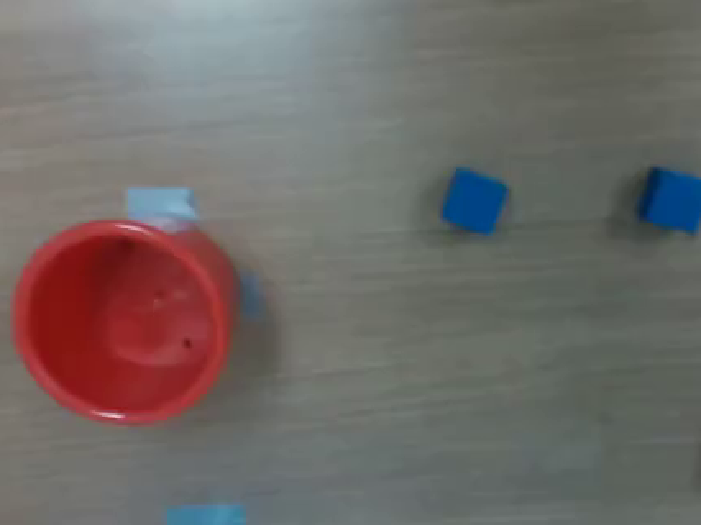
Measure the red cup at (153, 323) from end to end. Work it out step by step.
True size ≈ 9.6 cm
Endpoints: (14, 316), (232, 328)
Size in pixels = sqrt((232 - 14)^2 + (328 - 316)^2) = 218 px
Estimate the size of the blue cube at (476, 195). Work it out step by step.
True size ≈ 2.7 cm
Endpoints: (463, 229), (484, 175)
Size in pixels = sqrt((484 - 463)^2 + (229 - 175)^2) = 58 px
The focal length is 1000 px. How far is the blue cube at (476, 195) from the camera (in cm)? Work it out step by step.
Depth = focal length * true size / size in pixels = 1000 * 2.7 / 58 = 46.6 cm
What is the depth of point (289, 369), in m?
0.53
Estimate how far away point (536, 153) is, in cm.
50.1
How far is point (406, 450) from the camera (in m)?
0.55
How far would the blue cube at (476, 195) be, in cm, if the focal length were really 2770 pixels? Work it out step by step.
Depth = focal length * true size / size in pixels = 2770 * 2.7 / 58 = 128.9 cm
